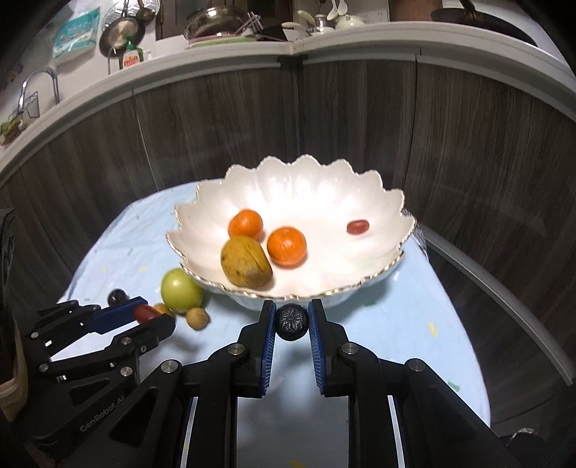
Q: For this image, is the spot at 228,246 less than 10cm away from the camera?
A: no
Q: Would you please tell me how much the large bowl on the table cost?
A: Sorry, the photo can't show that.
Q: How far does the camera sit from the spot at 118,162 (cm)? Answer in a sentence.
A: Relative to the camera, the spot at 118,162 sits at a depth of 39.9cm.
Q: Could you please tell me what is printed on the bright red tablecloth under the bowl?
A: I'm afraid the tablecloth isn't bright red; it is a pale blue-white.
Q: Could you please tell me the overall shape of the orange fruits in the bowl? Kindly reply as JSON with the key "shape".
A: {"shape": "round"}
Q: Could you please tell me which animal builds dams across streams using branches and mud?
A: Beavers build dams across streams using branches and mud.
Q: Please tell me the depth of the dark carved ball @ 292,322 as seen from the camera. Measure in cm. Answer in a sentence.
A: Looking through the camera, the dark carved ball @ 292,322 is about 11.1cm away.
